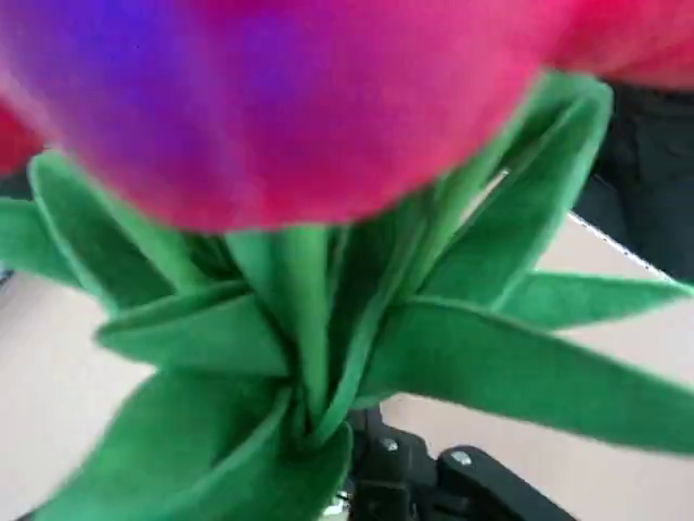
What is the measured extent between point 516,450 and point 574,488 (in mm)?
90

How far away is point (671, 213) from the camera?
75.0 cm

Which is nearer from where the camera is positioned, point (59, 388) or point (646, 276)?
point (59, 388)

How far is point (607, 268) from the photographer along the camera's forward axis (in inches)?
24.86

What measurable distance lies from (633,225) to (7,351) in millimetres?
994

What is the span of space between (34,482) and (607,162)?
103.6 centimetres

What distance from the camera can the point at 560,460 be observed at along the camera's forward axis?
55.2 cm

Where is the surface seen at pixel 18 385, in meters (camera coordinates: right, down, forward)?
(-0.386, 0.141, 0.484)

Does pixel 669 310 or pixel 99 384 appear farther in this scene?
pixel 669 310

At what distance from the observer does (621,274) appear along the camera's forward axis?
63.2cm

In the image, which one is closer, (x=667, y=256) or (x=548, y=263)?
(x=548, y=263)

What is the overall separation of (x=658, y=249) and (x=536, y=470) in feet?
1.533

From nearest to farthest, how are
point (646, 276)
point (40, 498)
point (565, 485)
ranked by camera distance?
1. point (40, 498)
2. point (565, 485)
3. point (646, 276)

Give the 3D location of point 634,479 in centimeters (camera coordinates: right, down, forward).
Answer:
(38.3, 28.9, 56.1)

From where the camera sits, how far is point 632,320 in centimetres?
61.1

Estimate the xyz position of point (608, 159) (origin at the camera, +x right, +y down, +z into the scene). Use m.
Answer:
(0.514, -0.211, 0.826)

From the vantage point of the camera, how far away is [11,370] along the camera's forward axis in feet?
1.597

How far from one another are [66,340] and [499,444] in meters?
0.559

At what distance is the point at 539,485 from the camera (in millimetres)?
540

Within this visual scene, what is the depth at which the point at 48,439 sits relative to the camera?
0.475 metres

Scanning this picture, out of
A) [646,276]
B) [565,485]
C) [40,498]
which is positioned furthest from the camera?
[646,276]

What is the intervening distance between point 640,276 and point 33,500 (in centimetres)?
84.7

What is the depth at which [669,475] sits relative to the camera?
569mm
